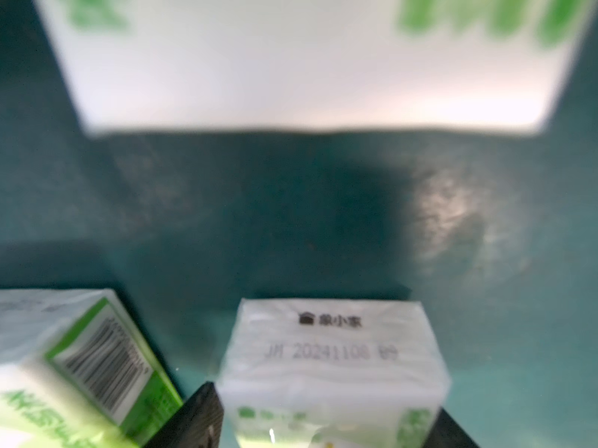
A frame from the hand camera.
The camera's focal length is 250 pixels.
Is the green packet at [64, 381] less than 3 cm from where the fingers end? No.
